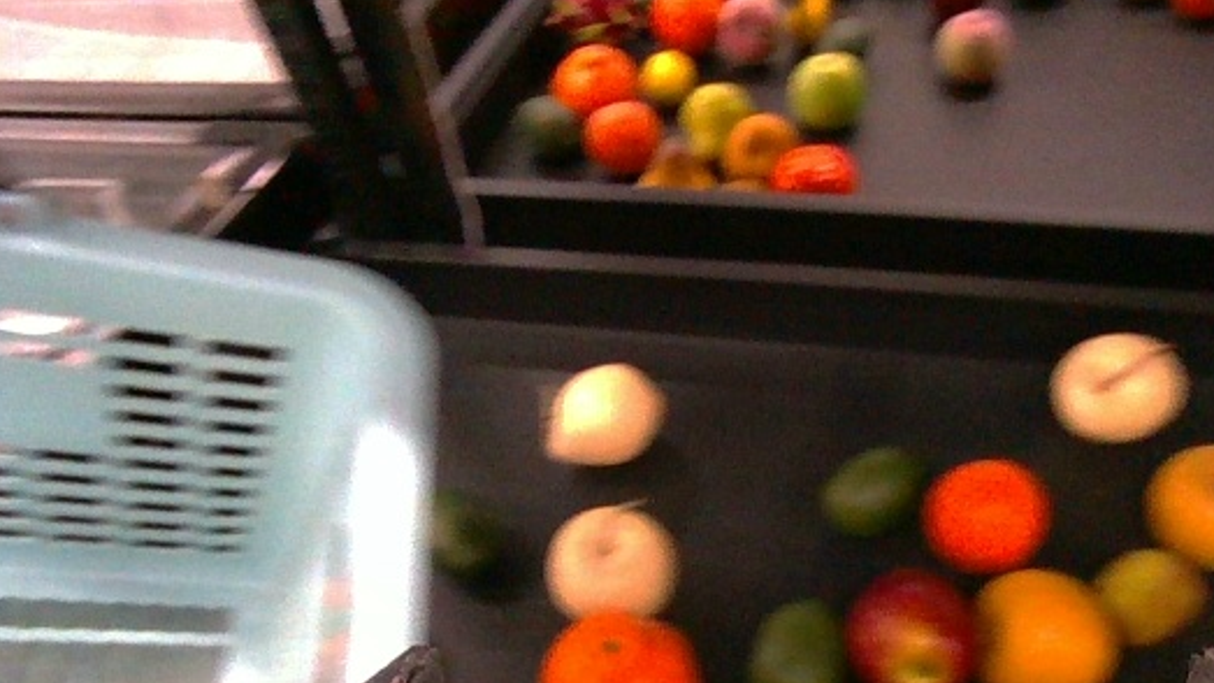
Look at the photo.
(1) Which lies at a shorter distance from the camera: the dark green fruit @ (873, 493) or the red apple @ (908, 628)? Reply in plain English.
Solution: The red apple is in front.
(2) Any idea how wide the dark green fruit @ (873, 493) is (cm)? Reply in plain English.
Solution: Maybe 5.9 centimetres.
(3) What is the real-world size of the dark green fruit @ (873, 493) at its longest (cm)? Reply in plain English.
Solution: close to 8.5 centimetres
